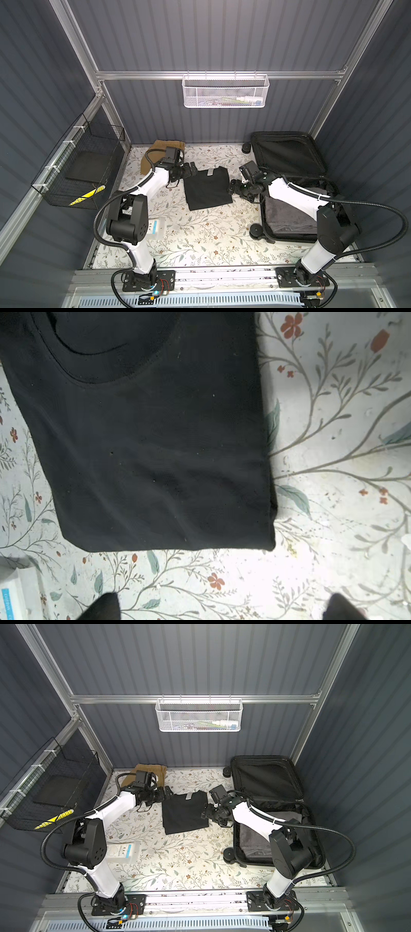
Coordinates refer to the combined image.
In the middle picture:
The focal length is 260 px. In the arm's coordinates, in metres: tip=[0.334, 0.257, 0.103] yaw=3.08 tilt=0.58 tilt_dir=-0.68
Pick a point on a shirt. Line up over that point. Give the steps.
Shirt: at (147, 418)
Going straight down, the gripper lands at: (283, 523)
Gap right in the image ~ -0.094 m
Gap up in the image ~ 0.067 m
Image right, in the arm's axes = (cos(yaw), sin(yaw)) = (cos(3.08), sin(3.08)) = (-0.998, 0.062)
Image up, in the arm's axes = (-sin(yaw), cos(yaw)) = (-0.062, -0.998)
Move = gap right * image right + gap up * image up = -0.094 * (-0.998, 0.062) + 0.067 * (-0.062, -0.998) = (0.090, -0.073) m
Target = tip + move = (0.334, 0.257) + (0.090, -0.073) = (0.424, 0.184) m
Length of the move = sqrt(0.090**2 + (-0.073)**2) = 0.116 m
Already lined up (within 0.02 m)? 0.116 >= 0.02, so no
